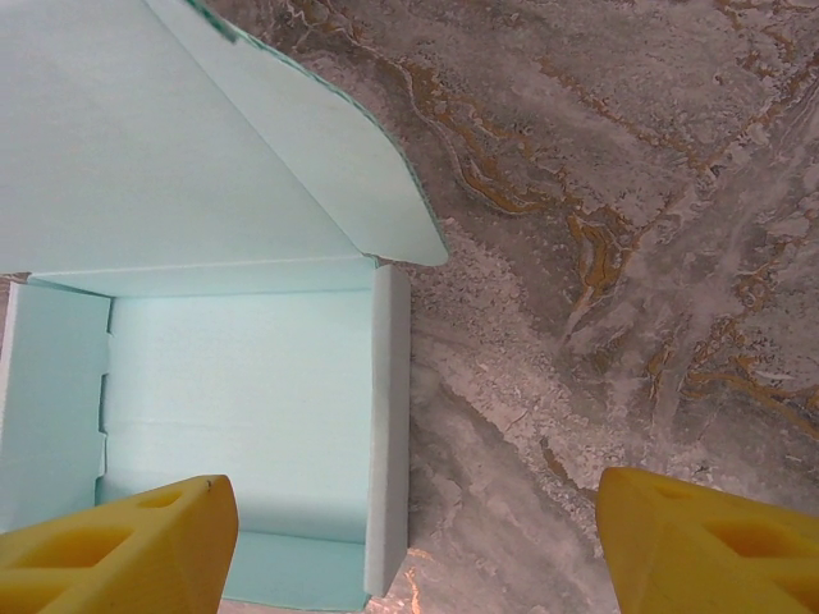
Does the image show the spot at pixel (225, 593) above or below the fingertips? below
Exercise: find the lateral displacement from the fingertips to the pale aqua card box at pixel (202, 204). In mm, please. left by 55
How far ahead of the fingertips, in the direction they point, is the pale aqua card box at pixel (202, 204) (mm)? 60
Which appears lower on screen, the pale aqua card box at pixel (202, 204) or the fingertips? the fingertips
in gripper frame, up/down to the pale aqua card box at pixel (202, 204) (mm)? up by 41
